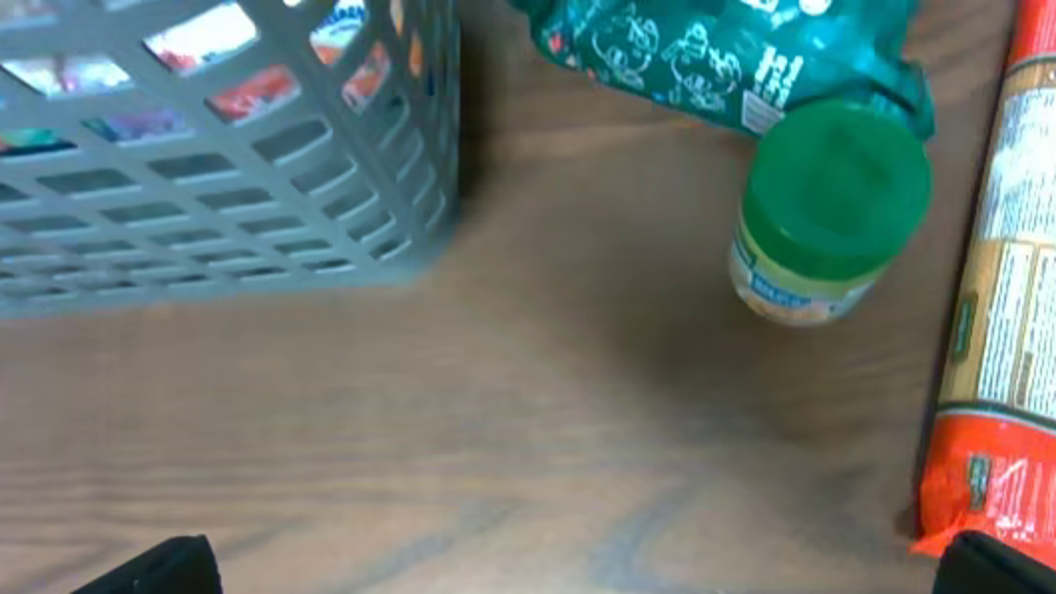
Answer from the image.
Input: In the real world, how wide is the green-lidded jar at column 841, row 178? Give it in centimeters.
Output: Best guess: 6.0 cm.
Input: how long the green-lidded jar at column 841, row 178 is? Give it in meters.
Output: It's 0.095 m long.
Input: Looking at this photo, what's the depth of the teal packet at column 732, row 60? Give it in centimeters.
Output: Looks like 28.5 cm.
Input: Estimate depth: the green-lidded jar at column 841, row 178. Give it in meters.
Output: 0.238 m, roughly.
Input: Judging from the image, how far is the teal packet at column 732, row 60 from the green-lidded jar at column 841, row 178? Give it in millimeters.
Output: I'd say 85 mm.
